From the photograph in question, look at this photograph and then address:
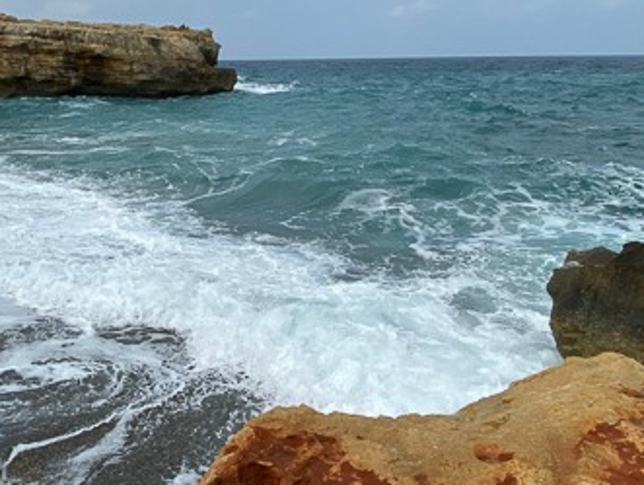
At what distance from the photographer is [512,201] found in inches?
533

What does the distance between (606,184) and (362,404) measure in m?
11.3

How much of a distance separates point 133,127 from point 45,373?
19850 mm

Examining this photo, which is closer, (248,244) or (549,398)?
(549,398)

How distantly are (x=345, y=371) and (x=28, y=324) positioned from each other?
9.96 ft

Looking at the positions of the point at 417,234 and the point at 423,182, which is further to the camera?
the point at 423,182

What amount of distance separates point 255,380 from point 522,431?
347cm

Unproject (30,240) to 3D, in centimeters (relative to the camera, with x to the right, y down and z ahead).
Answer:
(-391, -3, 905)

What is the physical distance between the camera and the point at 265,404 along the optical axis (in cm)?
566

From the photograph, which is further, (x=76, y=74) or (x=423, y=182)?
(x=76, y=74)

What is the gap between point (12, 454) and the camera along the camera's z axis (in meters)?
4.59

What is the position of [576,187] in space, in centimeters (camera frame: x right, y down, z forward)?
(487, -113, 1502)

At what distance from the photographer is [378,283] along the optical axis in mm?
8454

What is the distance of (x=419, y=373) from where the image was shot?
6.24 m

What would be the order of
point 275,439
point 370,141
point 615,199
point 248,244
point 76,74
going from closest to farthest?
point 275,439 < point 248,244 < point 615,199 < point 370,141 < point 76,74

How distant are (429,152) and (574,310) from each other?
41.4ft

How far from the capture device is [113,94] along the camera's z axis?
123 ft

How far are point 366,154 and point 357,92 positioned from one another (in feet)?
95.8

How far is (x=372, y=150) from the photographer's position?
19.0m

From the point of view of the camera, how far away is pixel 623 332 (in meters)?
6.22

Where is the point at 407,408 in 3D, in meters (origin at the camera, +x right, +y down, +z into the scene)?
(0.61, 1.26, 5.80)

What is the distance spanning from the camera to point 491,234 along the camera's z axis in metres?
11.2

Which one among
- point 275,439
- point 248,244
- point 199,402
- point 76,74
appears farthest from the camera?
point 76,74
